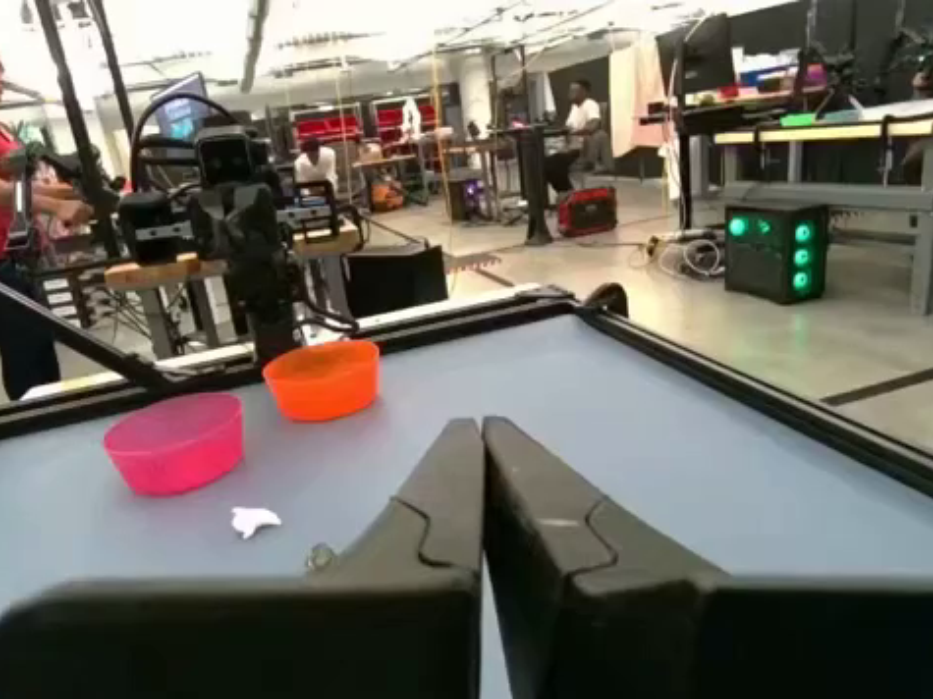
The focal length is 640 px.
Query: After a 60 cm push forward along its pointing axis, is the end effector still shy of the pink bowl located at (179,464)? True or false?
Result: False.
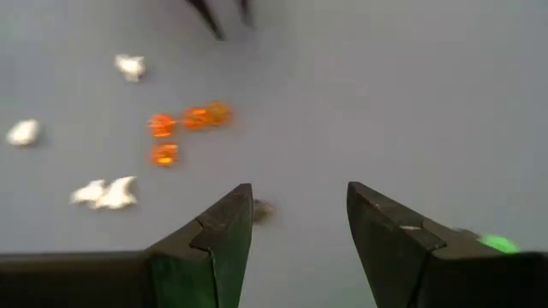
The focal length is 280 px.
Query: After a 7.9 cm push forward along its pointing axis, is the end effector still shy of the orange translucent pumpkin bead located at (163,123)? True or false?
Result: True.
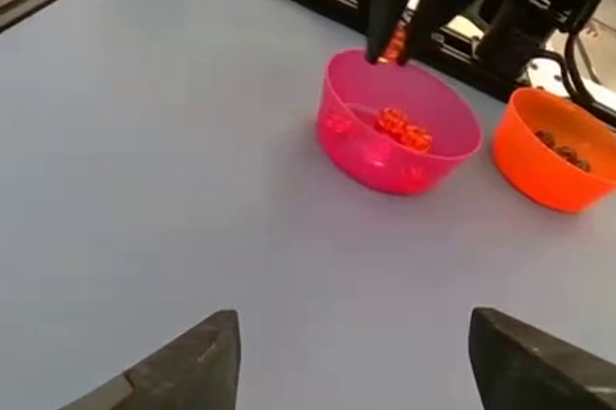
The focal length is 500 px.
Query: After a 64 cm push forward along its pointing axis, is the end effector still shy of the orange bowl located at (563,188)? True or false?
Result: False.
